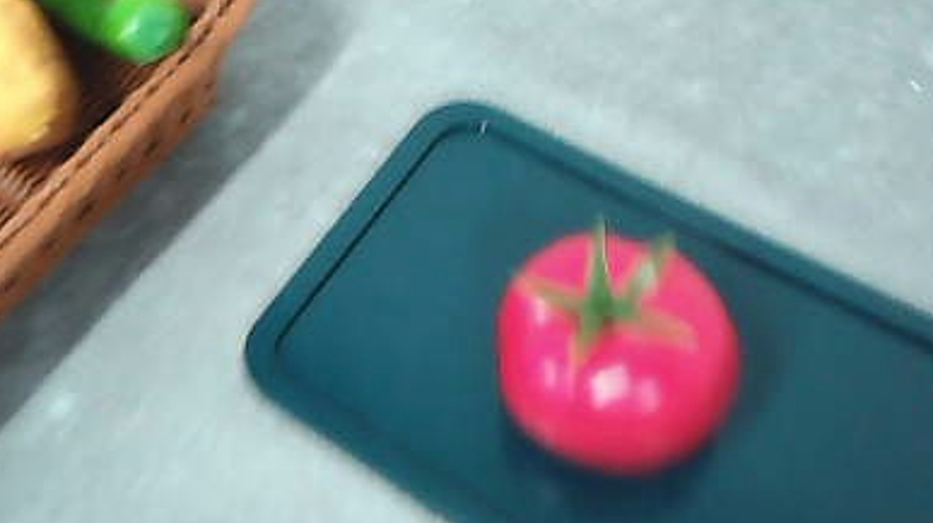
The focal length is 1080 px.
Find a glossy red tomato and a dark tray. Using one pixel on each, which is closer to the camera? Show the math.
Glossy red tomato: pixel (618, 345), depth ≈ 34.6 cm
Dark tray: pixel (881, 442), depth ≈ 38.6 cm
Comparison: 34.6 < 38.6
Closer: glossy red tomato
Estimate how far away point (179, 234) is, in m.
0.471
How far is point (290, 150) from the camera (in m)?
0.482
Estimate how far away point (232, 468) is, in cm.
42.2
